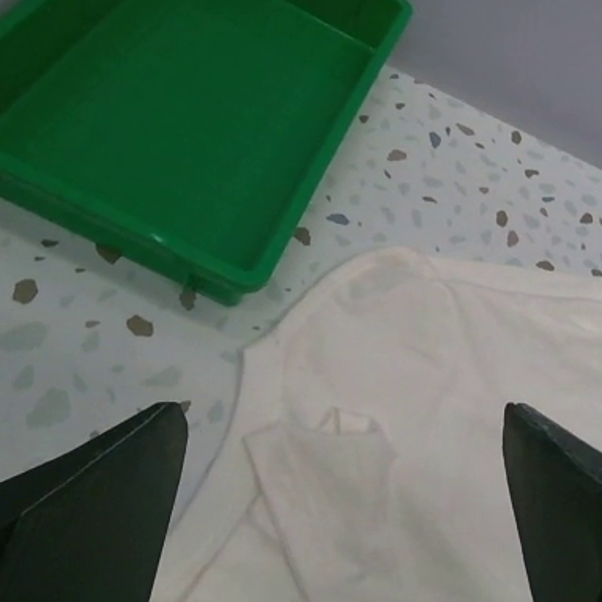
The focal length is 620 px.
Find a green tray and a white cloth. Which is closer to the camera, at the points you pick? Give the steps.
Green tray: pixel (164, 103), depth: about 51.0 cm
White cloth: pixel (377, 575), depth: about 39.4 cm
Depths: 39.4 < 51.0
Answer: white cloth
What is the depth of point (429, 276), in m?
0.52
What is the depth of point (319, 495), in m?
0.41
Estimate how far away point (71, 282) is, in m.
0.41
